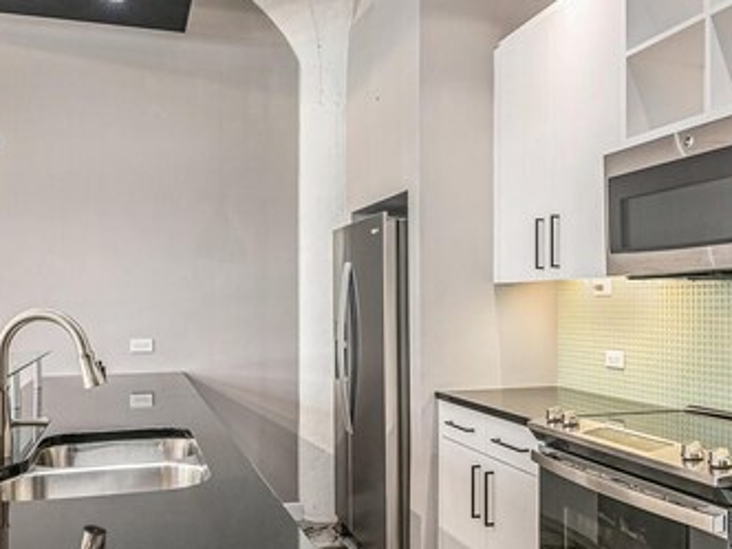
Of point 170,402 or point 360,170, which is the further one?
point 360,170

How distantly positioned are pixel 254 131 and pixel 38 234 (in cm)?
136

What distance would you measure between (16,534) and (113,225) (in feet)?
10.1

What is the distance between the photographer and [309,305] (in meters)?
4.38

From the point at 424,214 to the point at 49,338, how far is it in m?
2.39

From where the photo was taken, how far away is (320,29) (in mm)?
4269

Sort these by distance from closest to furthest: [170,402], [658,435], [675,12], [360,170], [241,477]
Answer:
1. [241,477]
2. [658,435]
3. [675,12]
4. [170,402]
5. [360,170]

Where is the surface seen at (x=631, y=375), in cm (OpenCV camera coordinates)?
(105, 40, 290)

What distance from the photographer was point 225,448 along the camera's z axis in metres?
2.02

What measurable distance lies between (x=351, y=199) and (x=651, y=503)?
8.91 feet

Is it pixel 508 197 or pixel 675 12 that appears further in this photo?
pixel 508 197

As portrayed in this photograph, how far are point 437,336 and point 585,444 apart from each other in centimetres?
119

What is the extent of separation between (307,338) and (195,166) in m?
1.21

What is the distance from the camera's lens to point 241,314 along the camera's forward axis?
14.3 ft

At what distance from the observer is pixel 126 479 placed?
2.18 m

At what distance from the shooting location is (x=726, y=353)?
97.1 inches

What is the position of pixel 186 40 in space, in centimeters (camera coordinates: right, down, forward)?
(-105, -137, 435)

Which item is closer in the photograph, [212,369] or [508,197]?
[508,197]

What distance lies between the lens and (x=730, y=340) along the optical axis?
2.45m

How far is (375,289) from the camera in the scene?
343cm

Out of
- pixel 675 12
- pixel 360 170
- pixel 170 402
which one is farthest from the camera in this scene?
pixel 360 170

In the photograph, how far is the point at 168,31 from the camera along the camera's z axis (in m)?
4.30

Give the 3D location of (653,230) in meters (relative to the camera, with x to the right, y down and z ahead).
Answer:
(0.89, -0.14, 2.28)
